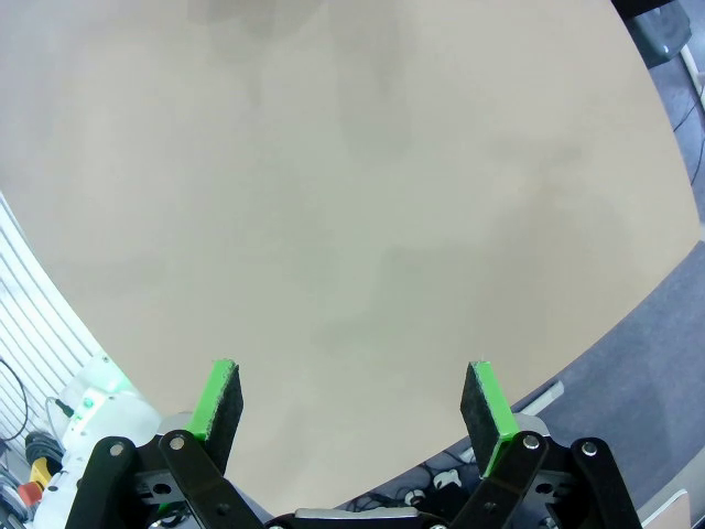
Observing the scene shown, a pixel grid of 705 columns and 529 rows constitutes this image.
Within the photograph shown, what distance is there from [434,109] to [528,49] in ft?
0.35

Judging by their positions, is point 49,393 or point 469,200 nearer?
point 469,200

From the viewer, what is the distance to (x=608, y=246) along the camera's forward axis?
334mm

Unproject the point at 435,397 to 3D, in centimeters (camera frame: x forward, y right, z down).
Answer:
(35.9, 7.7, 11.7)

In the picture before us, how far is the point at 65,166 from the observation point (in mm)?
274

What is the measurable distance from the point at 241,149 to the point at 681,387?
2235 millimetres

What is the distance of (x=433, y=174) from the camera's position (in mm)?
305

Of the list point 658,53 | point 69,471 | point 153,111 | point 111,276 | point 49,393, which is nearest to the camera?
point 153,111

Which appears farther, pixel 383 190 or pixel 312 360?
pixel 312 360

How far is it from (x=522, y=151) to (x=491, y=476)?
11.56 inches

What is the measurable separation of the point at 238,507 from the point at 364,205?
260 millimetres

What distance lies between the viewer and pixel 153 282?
30.9cm

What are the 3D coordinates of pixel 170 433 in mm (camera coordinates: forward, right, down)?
(88, -47, 41)

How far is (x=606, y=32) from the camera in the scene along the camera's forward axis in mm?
278

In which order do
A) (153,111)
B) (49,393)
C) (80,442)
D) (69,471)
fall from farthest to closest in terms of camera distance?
1. (49,393)
2. (80,442)
3. (69,471)
4. (153,111)

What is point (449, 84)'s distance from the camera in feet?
0.94

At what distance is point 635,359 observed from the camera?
1.39 m

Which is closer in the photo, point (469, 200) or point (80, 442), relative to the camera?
point (469, 200)

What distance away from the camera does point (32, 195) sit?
276 millimetres

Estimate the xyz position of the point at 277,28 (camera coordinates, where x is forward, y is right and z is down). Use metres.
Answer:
(0.264, -0.060, -0.189)

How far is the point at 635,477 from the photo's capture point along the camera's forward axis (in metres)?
1.65

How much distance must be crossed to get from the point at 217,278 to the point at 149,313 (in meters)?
0.07

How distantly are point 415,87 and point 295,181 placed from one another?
0.392 feet
